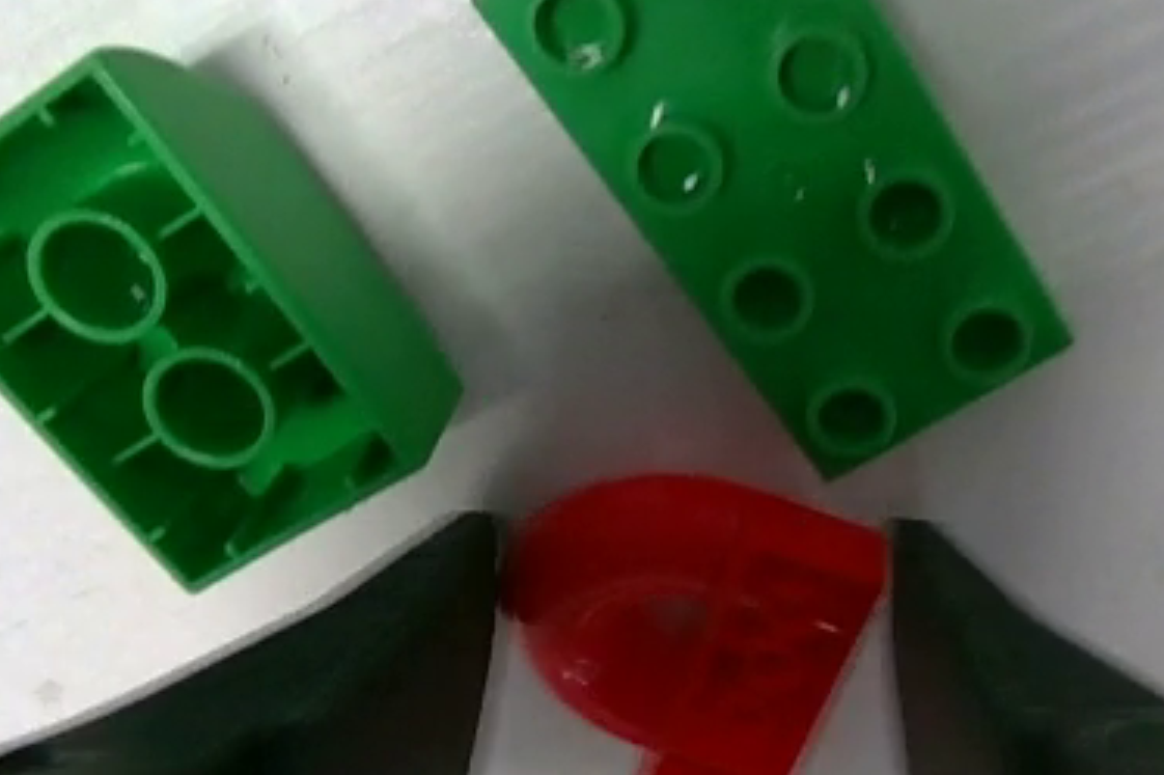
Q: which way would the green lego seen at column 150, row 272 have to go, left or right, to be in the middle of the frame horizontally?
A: right
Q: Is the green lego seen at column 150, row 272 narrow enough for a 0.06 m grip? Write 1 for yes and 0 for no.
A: 1
